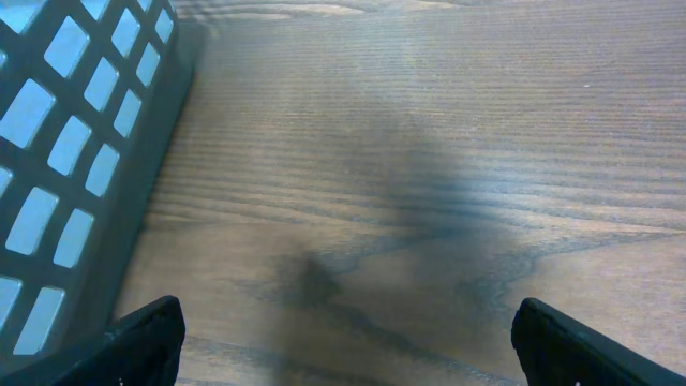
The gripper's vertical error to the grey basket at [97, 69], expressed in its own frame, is 5.3 cm up.
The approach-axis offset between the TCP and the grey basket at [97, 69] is 10.1 cm.
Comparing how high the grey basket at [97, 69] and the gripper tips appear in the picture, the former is higher.
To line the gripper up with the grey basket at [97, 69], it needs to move 11.7 cm to the left.
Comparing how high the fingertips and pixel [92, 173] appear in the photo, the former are lower.
